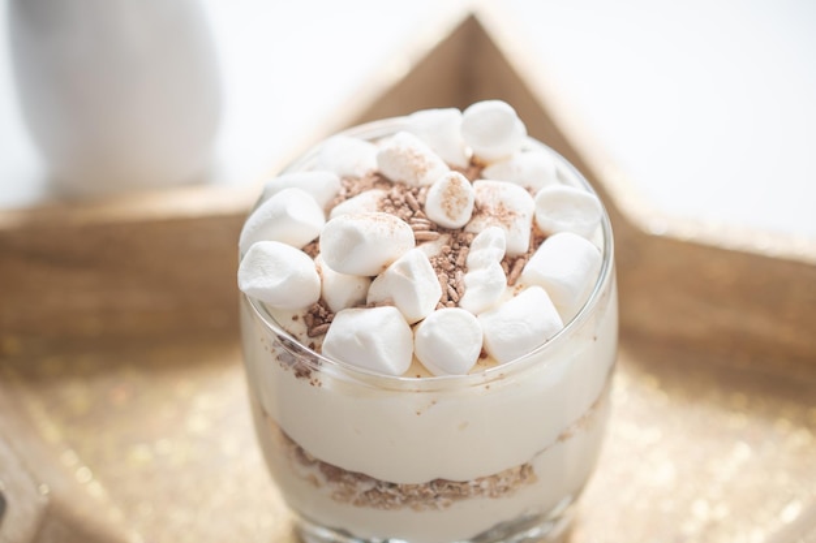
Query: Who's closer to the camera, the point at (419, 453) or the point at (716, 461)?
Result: the point at (419, 453)
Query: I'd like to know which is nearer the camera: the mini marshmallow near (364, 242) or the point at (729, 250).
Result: the mini marshmallow near (364, 242)
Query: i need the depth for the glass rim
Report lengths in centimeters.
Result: 28.8 cm
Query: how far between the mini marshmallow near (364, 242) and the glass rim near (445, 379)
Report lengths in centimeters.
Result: 2.9 cm
